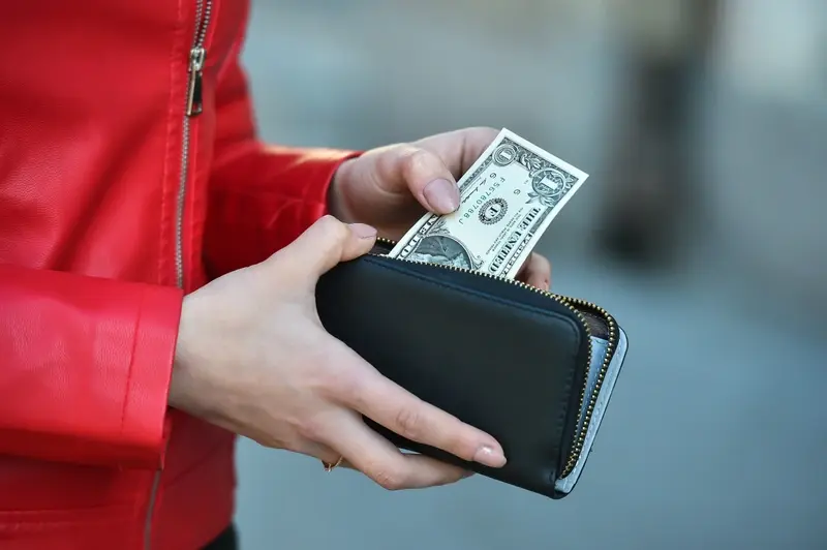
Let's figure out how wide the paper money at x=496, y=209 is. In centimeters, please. It's about 7.4 cm across.
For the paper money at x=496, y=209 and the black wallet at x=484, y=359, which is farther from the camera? The paper money lies farther out.
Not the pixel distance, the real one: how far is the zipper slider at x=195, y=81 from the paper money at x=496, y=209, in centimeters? It's about 23.5 cm.
